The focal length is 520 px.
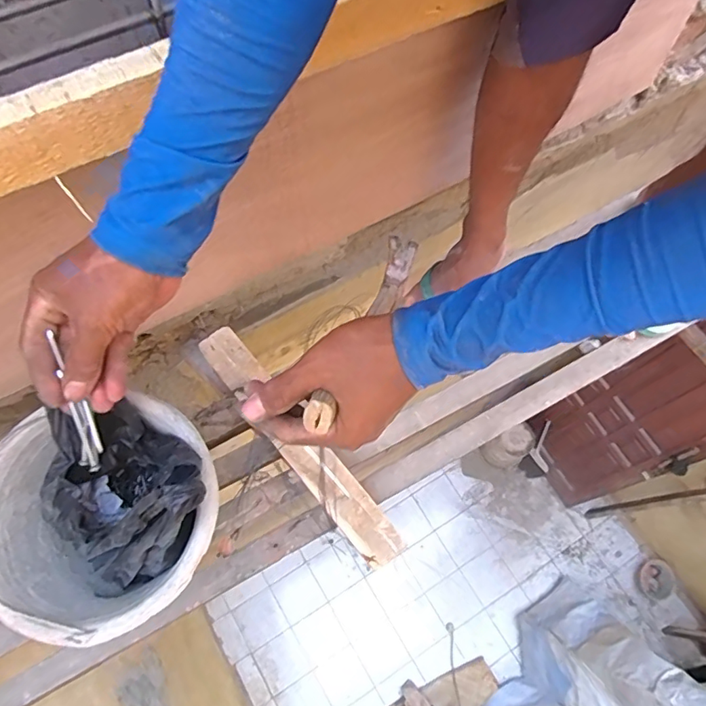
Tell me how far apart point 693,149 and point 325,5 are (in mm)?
1697

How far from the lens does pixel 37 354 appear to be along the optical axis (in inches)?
14.39

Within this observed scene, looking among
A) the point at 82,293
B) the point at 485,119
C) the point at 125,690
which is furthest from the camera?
the point at 125,690

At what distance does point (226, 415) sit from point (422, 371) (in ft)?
1.578

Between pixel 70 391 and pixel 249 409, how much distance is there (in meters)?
0.140

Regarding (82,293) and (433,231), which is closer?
(82,293)

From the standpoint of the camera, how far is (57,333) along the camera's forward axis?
0.376 meters

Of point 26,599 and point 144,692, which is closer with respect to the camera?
point 26,599

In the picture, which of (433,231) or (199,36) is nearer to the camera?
(199,36)

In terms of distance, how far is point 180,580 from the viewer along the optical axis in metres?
0.527

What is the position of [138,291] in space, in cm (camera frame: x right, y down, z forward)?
(-14.8, -4.2, 35.3)

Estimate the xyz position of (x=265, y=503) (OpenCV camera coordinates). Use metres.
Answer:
(-0.122, 0.209, 0.708)

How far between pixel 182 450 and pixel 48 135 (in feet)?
1.048

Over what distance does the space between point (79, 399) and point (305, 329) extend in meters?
0.766

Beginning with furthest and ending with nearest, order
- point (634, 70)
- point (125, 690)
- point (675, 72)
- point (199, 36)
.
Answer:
point (125, 690) → point (675, 72) → point (634, 70) → point (199, 36)

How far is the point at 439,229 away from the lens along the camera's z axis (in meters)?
1.131

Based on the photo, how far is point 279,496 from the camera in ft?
2.336

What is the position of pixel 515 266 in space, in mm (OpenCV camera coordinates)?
(101, -54, 326)

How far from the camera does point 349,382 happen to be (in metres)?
0.328

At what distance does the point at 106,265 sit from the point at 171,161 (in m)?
0.081

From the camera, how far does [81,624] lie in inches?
20.13

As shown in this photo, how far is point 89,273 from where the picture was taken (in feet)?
1.121

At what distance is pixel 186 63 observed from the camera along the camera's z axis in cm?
31.6
